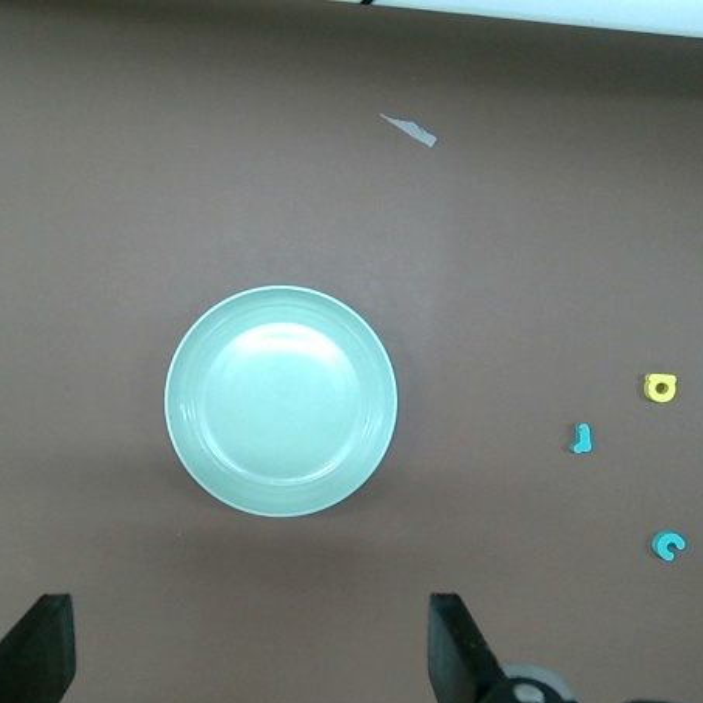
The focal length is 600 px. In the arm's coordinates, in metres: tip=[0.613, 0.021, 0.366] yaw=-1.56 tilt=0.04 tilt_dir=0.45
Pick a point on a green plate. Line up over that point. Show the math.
Green plate: pixel (281, 399)
Going straight down, the gripper lands at: (286, 427)
Error right in the image ≈ -0.004 m
Error up in the image ≈ 0.024 m
Image right, in the arm's axes = (cos(yaw), sin(yaw)) = (cos(-1.56), sin(-1.56)) = (0.011, -1.000)
Image up, in the arm's axes = (-sin(yaw), cos(yaw)) = (1.000, 0.011)
Move = error right × image right + error up × image up = -0.004 × (0.011, -1.000) + 0.024 × (1.000, 0.011) = (0.024, 0.004) m
New position = tip + move = (0.613, 0.021) + (0.024, 0.004) = (0.637, 0.025) m
Length of the move = √(0.024² + 0.004²) = 0.024 m
Lined up before the move (within 0.02 m)? 0.024 ≥ 0.02, so no
